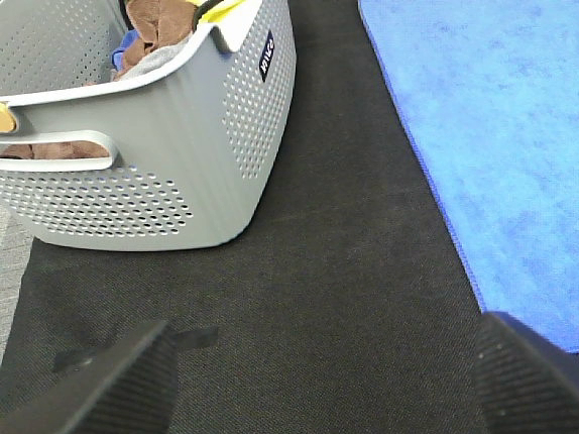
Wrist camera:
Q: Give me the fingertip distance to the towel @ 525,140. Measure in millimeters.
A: 432 mm
